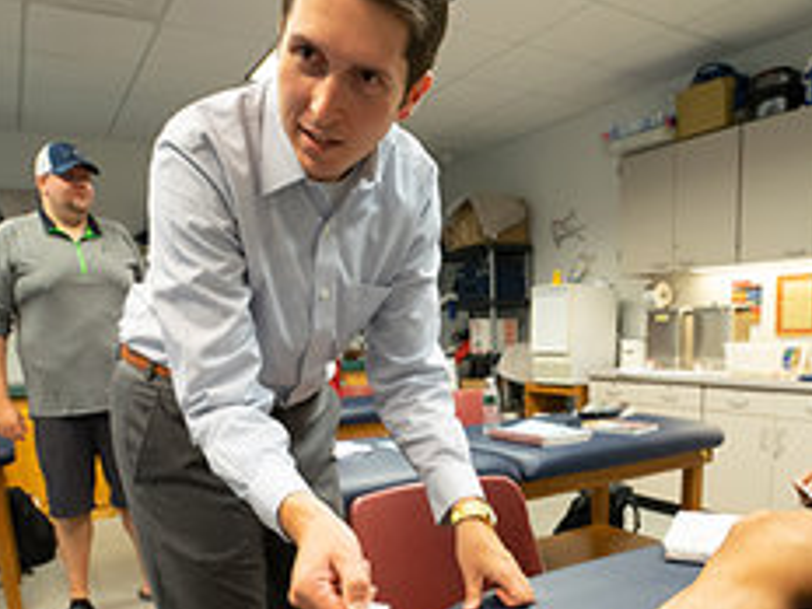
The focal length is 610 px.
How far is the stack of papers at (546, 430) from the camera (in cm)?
207.2
